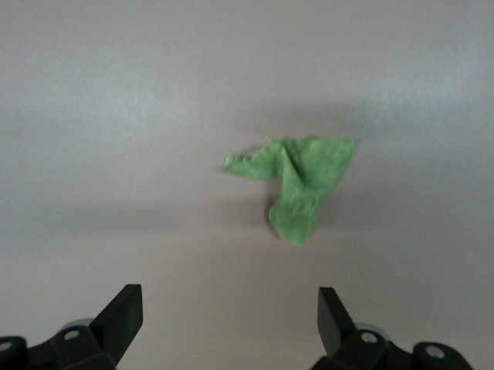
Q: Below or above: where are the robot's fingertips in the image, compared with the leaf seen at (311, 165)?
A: below
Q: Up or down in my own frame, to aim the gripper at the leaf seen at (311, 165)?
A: up
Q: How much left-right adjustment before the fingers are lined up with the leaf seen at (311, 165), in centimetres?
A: 7 centimetres right
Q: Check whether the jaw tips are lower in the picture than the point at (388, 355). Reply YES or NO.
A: NO
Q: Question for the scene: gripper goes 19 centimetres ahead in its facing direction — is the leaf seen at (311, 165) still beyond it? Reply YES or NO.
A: NO
